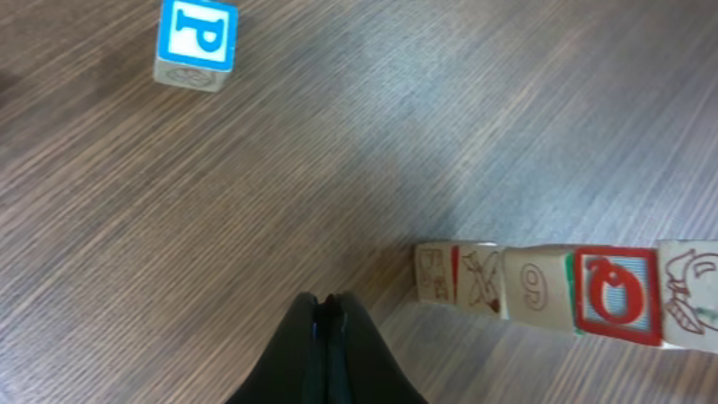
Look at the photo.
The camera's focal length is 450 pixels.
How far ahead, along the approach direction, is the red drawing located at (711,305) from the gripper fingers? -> 2.1 centimetres
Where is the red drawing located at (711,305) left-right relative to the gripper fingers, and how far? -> Right 10.5 centimetres
